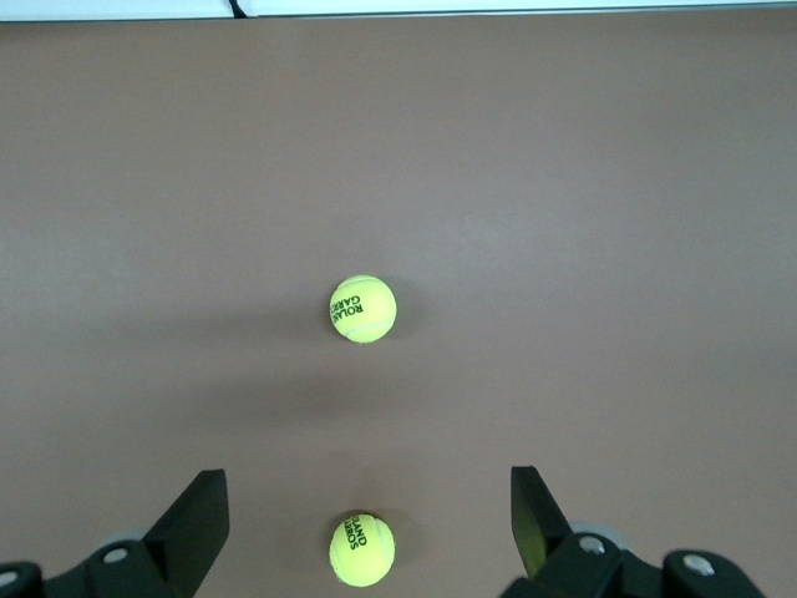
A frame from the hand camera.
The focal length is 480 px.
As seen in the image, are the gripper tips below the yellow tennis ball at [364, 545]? No.
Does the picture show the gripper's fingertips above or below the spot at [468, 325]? The gripper's fingertips appear below the spot at [468, 325] in the picture.
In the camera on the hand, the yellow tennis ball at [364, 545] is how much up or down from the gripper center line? You need 8.5 inches down.
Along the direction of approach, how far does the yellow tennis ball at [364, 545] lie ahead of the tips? Looks like 11.3 inches.
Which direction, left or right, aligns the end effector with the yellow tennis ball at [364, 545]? Easy: left.
